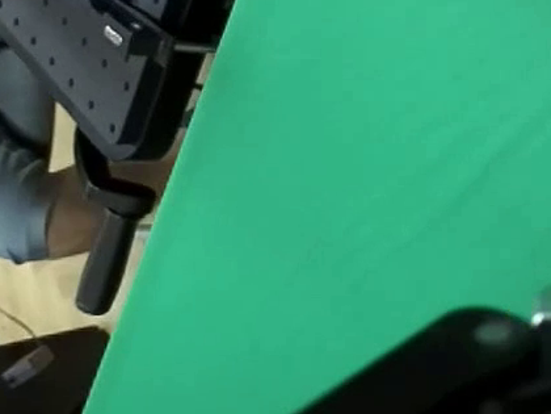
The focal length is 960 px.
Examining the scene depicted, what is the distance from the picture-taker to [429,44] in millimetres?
440

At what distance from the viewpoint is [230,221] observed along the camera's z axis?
1.836ft

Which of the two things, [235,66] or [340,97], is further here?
[235,66]

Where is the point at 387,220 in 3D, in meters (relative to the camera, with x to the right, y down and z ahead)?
(0.054, 0.006, 0.465)

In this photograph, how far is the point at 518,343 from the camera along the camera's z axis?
0.116m

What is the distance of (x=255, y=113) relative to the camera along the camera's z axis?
0.541m

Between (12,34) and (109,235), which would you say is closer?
(109,235)

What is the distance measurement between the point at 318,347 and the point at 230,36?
7.14 inches

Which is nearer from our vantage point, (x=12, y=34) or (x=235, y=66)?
(x=235, y=66)

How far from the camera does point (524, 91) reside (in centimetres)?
39.9

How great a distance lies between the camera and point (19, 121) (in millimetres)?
1473

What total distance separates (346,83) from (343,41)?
21 millimetres

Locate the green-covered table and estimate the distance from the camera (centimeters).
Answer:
(412, 8), 44.8 centimeters

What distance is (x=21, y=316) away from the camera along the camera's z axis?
7.762 feet

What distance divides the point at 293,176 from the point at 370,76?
0.250ft

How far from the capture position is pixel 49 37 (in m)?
0.706

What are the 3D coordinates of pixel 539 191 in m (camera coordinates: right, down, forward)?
(0.110, -0.006, 0.395)

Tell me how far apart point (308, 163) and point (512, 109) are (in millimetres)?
134
